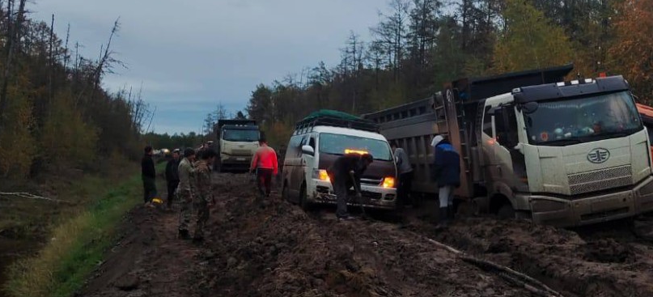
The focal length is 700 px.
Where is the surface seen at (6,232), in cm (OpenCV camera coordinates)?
(-1048, 278, 2360)

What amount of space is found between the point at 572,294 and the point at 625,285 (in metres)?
0.60

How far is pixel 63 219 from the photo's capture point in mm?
24487

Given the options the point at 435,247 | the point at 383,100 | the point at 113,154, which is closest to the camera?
the point at 435,247

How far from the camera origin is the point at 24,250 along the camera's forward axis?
66.6 feet

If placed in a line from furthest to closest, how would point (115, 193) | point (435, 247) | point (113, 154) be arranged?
point (113, 154)
point (115, 193)
point (435, 247)

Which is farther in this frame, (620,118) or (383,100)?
(383,100)

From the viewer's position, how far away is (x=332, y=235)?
11.2m

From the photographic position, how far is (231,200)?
2024cm

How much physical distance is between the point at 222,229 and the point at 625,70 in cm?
1291

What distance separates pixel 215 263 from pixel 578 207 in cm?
567

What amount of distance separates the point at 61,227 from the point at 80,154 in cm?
2745

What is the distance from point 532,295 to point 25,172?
32.4 m

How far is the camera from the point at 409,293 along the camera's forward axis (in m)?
7.07

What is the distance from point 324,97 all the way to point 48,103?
28.9m

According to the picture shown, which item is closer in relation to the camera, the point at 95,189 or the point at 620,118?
the point at 620,118

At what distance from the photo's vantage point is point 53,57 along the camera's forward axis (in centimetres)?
4621

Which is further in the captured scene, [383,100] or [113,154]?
[113,154]

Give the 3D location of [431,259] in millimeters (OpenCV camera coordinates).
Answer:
(1371, 1443, 8940)

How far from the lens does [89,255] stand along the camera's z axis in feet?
48.7

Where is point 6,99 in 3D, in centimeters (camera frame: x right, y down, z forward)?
(-1378, -208, 3129)

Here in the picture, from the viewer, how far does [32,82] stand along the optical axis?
42365 millimetres

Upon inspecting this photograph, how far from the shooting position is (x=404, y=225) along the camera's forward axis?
44.5 feet
